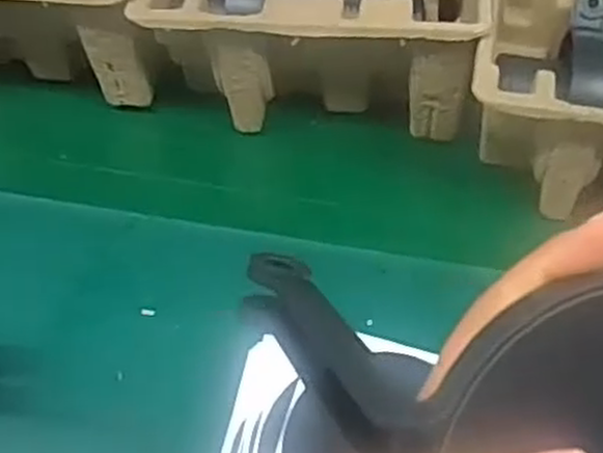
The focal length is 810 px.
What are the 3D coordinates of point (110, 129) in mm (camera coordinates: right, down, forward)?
(-143, -74, 615)

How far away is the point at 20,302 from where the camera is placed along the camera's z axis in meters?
0.492

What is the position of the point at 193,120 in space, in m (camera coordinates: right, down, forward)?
(-0.081, -0.082, 0.615)

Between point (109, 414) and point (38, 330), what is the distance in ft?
0.221

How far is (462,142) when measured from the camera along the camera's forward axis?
0.574 meters

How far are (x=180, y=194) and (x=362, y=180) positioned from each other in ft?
0.461

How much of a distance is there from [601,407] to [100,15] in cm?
40.1

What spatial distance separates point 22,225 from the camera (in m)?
0.533

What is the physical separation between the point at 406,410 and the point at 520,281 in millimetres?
44

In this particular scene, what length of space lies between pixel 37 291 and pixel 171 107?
0.181m

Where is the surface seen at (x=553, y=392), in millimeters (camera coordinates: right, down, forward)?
(77, 50, 247)

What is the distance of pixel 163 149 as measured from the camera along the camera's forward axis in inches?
24.34

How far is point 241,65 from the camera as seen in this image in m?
0.527

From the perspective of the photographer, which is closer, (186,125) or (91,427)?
(91,427)

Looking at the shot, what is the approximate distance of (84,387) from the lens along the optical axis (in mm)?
465

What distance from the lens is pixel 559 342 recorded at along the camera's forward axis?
0.246 m

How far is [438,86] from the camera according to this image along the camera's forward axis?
0.520 metres

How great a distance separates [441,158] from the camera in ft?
1.921

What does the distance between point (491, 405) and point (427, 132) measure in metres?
0.334

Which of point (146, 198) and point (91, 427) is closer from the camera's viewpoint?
point (91, 427)
